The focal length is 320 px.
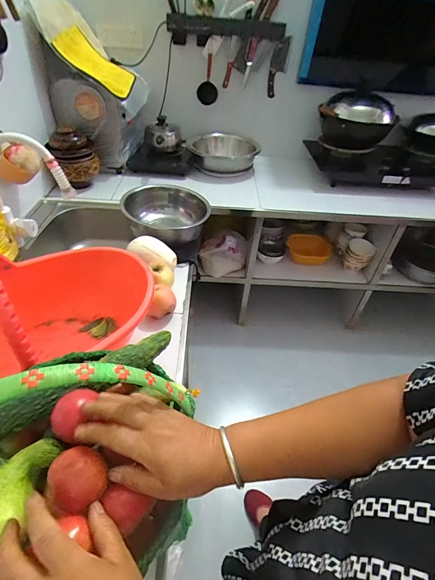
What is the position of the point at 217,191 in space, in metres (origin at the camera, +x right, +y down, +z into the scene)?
(0.001, -0.486, 1.547)

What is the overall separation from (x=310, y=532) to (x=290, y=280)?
1.375 meters

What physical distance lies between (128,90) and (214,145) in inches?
20.82

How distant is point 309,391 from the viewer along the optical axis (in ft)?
5.122

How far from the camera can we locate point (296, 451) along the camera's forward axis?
31.0cm

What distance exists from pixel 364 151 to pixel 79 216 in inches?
51.01

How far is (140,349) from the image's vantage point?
438 millimetres

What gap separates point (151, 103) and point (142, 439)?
1581 mm

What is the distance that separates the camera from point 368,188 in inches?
57.30

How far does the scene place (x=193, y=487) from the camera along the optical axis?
29.8 centimetres

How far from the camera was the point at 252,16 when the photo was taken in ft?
4.750

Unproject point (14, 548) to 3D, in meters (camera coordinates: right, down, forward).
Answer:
(-0.160, 0.204, 0.250)

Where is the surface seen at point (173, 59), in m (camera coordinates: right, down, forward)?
(-0.218, -1.145, 1.560)

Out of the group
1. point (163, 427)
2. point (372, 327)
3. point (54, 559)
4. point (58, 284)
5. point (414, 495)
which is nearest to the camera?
point (414, 495)

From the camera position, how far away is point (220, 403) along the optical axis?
1357 millimetres

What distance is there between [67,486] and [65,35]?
1539 millimetres

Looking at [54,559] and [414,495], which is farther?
[54,559]

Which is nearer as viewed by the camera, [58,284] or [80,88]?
[58,284]

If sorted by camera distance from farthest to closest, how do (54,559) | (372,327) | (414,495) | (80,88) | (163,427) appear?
(372,327) > (80,88) > (163,427) > (54,559) > (414,495)

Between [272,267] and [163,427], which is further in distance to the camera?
[272,267]

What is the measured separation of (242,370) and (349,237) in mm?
859

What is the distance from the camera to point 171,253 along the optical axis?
92.9cm

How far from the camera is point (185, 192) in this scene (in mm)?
1149
